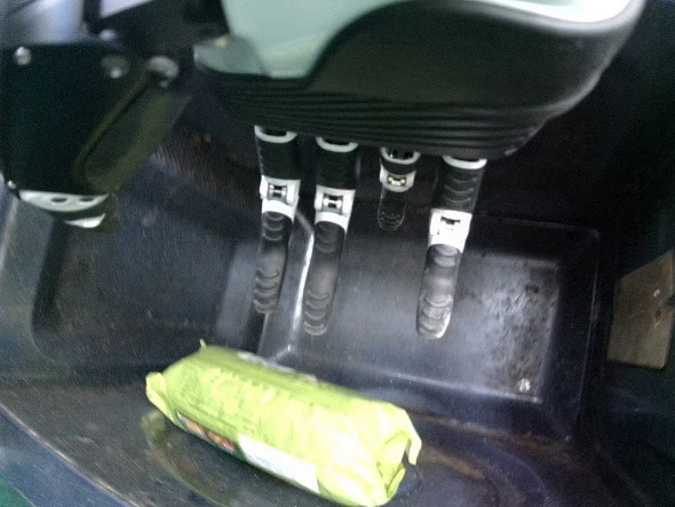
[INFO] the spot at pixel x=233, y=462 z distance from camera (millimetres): 200
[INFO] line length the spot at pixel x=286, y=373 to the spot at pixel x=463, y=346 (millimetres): 212
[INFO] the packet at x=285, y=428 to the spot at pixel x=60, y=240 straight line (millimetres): 165
